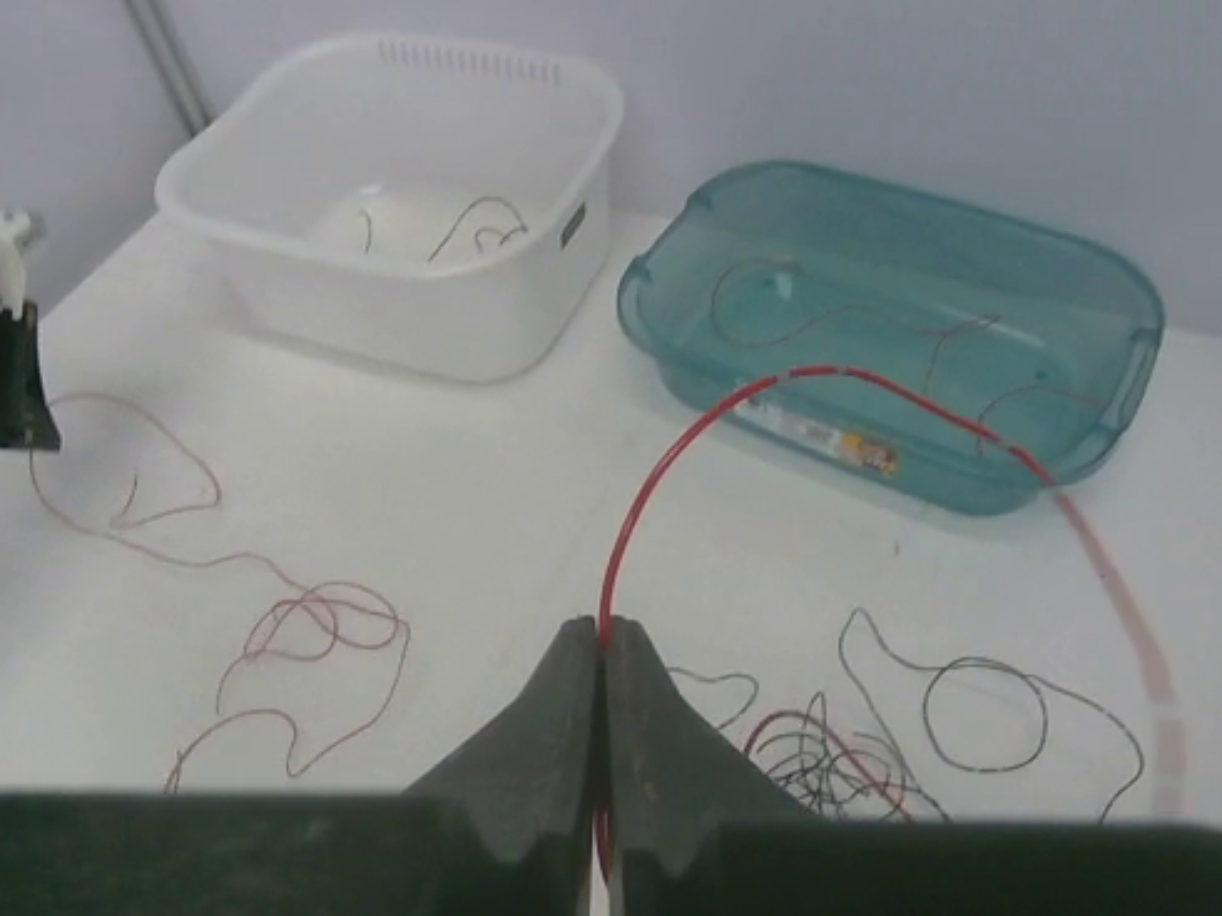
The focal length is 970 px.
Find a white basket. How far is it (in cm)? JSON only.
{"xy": [369, 143], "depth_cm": 92.1}
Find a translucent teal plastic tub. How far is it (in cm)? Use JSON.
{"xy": [790, 265], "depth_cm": 84.6}
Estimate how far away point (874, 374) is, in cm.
76.9
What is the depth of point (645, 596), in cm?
67.4
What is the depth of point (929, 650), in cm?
63.1
